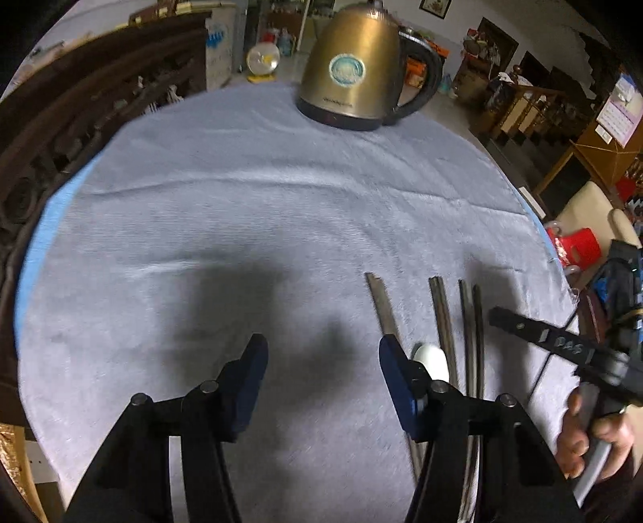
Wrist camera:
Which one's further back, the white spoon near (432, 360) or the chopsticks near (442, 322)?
the chopsticks

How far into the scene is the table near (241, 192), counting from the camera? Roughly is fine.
23 cm

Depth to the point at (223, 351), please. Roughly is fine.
16 cm

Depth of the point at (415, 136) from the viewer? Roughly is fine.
38 cm

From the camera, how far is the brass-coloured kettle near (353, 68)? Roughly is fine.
25 cm

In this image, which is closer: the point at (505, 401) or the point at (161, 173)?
the point at (505, 401)

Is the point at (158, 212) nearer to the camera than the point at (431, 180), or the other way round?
the point at (158, 212)

